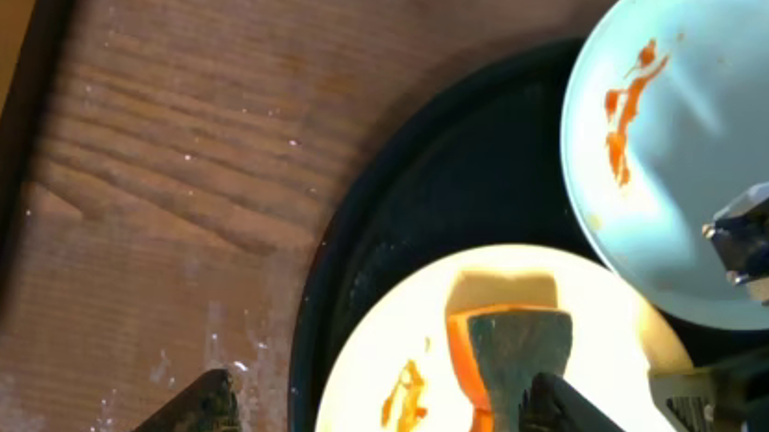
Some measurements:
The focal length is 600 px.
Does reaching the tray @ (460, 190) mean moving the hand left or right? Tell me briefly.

Right, no doubt.

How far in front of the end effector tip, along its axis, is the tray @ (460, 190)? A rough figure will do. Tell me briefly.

8 inches along the approach axis.

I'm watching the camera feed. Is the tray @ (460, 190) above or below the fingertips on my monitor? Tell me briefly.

In the photo, the tray @ (460, 190) is above the fingertips.

